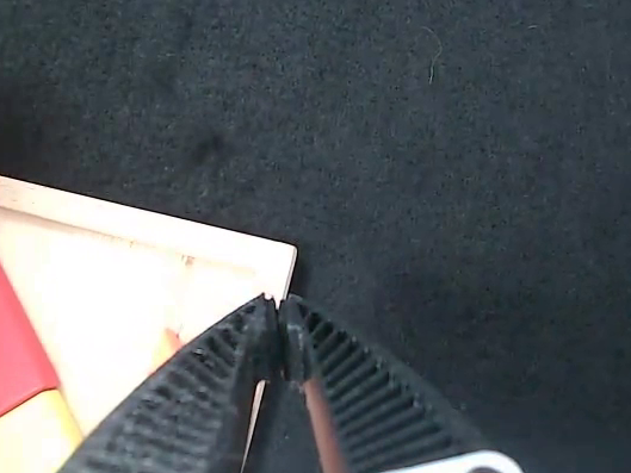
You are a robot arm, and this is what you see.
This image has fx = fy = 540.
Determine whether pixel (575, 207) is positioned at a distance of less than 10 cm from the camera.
No.

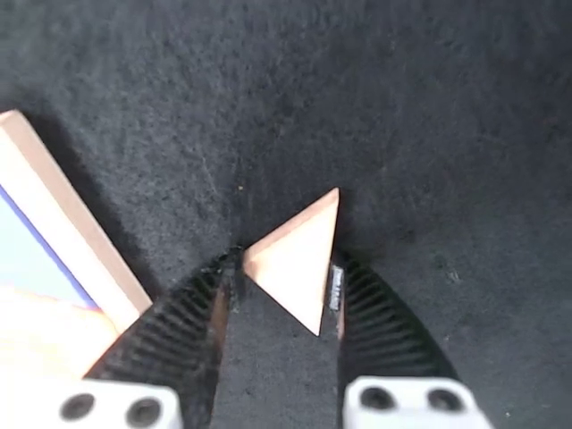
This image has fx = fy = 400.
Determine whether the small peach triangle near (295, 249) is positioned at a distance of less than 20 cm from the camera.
Yes.

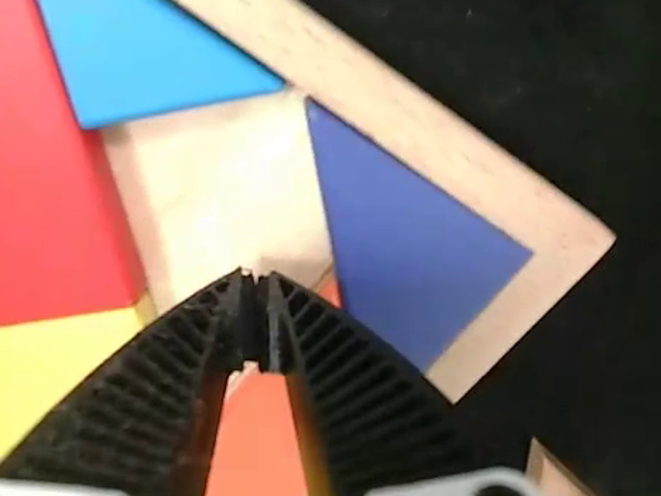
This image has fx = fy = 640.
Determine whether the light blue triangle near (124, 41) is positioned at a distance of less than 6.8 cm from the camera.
No.

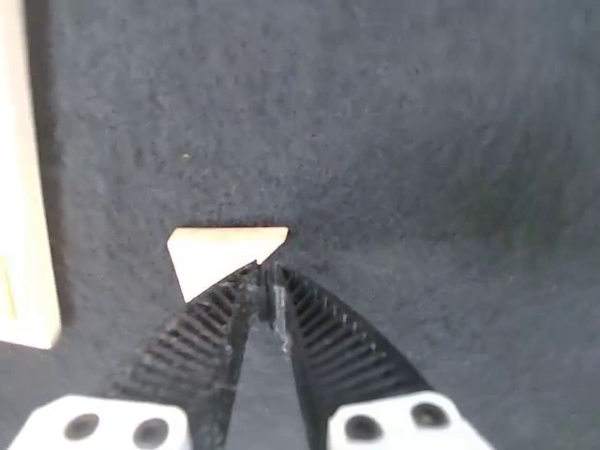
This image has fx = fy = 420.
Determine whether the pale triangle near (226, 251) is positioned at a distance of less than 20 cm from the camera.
Yes.

